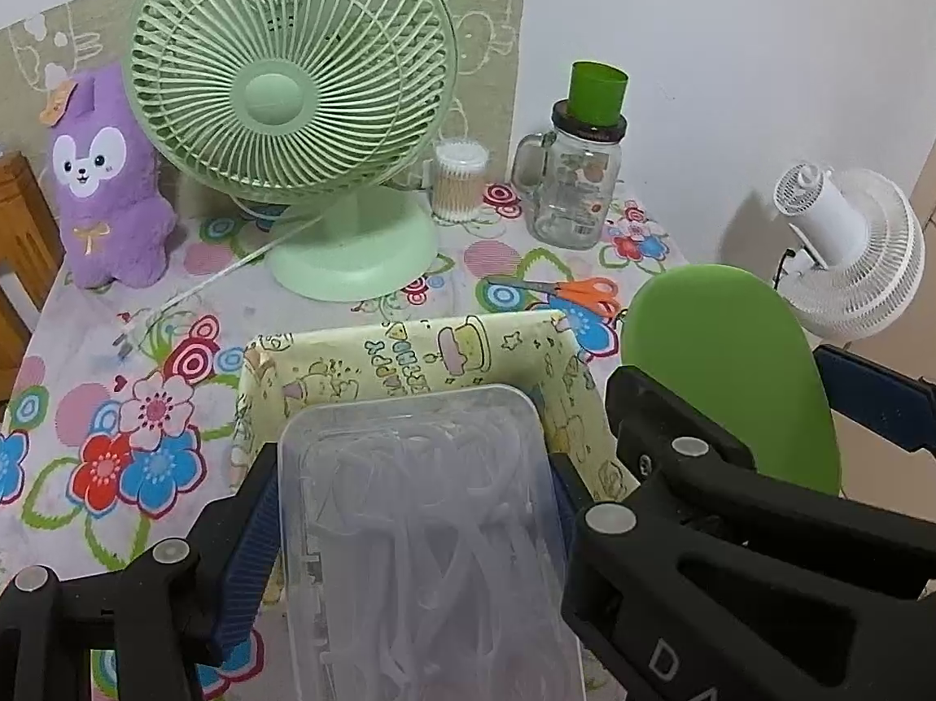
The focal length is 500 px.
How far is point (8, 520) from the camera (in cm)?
28.3
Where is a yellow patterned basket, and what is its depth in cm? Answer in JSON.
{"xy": [407, 361], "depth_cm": 31.0}
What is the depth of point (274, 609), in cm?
26.4
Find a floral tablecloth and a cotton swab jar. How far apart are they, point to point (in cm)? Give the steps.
Floral tablecloth: at (146, 377), depth ≈ 38.5 cm
Cotton swab jar: at (460, 178), depth ≈ 48.9 cm
Offset across the image ≈ 33.7 cm
Depth offset = 48.9 - 38.5 = 10.4 cm
Total distance = sqrt(offset across the image^2 + depth offset^2) = sqrt(33.7^2 + 10.4^2) = 35.3 cm
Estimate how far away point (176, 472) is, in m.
0.33
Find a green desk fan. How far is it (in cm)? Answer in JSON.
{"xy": [293, 101], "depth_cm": 26.2}
